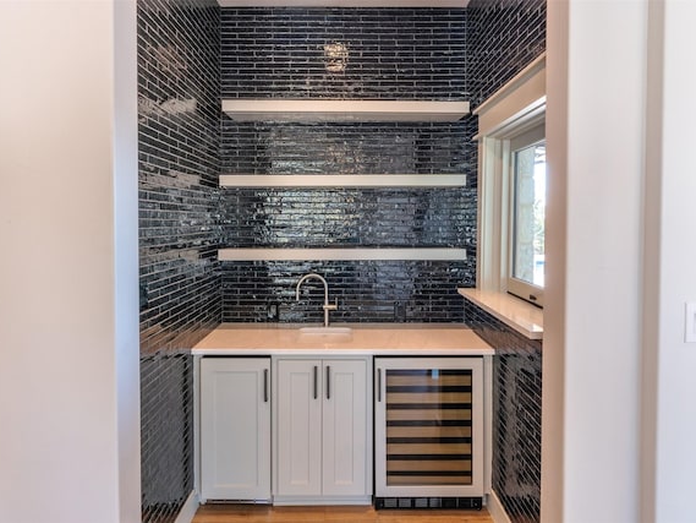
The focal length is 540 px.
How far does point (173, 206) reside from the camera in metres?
2.32

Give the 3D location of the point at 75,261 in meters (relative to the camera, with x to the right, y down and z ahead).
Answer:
(-0.76, 0.00, 1.49)

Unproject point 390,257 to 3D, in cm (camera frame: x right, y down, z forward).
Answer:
(25, -2, 313)

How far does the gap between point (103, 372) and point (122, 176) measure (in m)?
0.56

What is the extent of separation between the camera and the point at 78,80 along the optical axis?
4.78 ft

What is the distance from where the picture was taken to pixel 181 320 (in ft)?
8.06

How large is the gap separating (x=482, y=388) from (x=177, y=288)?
1.54 m

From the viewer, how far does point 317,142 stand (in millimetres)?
3190

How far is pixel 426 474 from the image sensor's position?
2687 millimetres

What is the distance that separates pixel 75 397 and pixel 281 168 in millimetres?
1971

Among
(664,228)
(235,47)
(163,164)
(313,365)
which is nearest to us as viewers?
(664,228)

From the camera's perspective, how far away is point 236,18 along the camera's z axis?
3.15 metres

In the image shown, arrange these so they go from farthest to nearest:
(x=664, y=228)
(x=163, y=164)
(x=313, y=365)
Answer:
(x=313, y=365) > (x=163, y=164) > (x=664, y=228)

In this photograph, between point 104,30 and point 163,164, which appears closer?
point 104,30

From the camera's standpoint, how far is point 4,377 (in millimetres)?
1507

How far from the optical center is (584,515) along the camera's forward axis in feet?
5.06

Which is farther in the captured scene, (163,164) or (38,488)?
(163,164)

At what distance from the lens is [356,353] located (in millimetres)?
2645

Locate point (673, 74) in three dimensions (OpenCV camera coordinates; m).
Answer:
(0.86, -0.49, 1.42)

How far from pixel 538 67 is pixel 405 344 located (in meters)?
1.44

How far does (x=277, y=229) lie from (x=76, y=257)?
70.3 inches

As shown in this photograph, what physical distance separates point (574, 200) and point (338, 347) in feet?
4.87

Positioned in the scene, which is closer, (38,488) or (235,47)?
(38,488)
